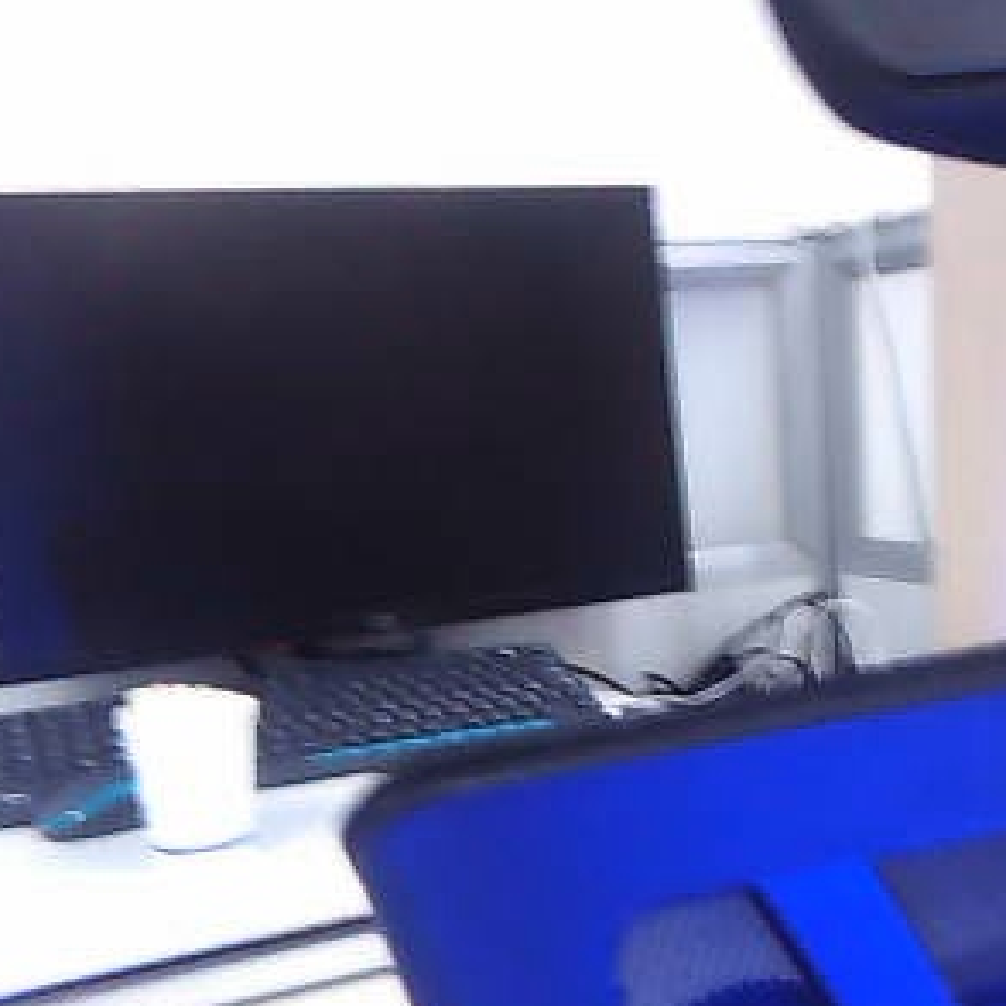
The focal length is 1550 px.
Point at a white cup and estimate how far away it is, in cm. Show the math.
Location: (189, 761)
Opposite edges: (188, 686), (188, 850)
Size in pixels = 850 - 686 = 164 px
True size ~ 10.2 cm
Distance = focal length * true size / size in pixels = 1550 * 10.2 / 164 = 96.4 cm
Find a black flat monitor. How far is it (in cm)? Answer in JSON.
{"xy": [299, 419], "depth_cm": 121.5}
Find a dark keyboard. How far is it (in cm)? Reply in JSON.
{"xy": [313, 723], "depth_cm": 115.9}
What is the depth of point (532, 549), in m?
1.309
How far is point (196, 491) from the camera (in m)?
1.191
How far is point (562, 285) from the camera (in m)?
1.285
